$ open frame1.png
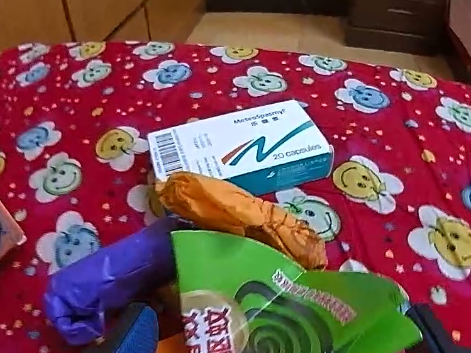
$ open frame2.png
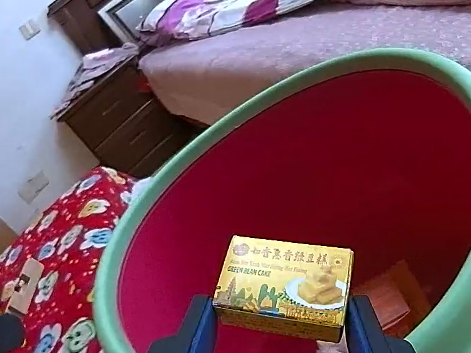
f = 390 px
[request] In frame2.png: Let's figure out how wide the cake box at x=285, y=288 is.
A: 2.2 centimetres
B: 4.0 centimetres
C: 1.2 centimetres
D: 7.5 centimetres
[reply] B
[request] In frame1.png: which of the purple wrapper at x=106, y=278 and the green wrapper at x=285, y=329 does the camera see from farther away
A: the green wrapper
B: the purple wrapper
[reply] B
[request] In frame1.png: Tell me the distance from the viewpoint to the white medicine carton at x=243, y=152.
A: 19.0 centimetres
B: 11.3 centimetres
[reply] A
